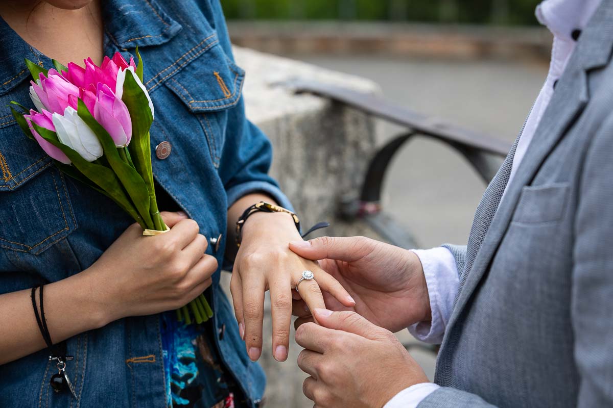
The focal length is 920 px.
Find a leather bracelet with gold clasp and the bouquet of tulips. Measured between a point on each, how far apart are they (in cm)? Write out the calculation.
Leather bracelet with gold clasp: at (263, 209), depth ≈ 108.8 cm
Bouquet of tulips: at (101, 135), depth ≈ 88.0 cm
Offset in the image plane ≈ 16.2 cm
Depth offset = 108.8 − 88.0 = 20.8 cm
Total distance = √(offset in the image plane² + depth offset²) = √(16.2² + 20.8²) = 26.4 cm
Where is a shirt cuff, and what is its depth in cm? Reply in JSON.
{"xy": [438, 291], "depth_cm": 104.4}
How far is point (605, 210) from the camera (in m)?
0.729
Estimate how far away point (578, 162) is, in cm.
75.6
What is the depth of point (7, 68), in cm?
92.9
